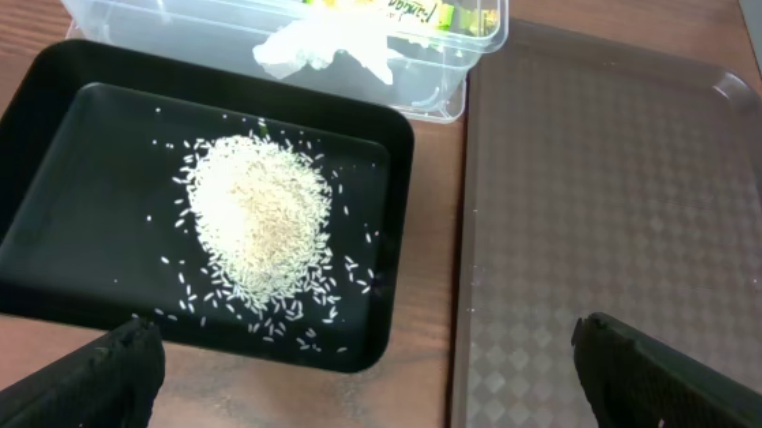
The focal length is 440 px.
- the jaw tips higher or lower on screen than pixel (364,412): higher
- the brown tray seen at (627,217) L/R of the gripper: right
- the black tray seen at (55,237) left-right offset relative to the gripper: left: 0.210 metres
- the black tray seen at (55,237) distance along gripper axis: 0.179 metres
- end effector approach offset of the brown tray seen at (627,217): 0.253 metres
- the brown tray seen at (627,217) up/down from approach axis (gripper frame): down: 0.118 metres
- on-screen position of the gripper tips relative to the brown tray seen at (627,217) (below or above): below
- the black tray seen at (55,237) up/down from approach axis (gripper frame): down: 0.092 metres
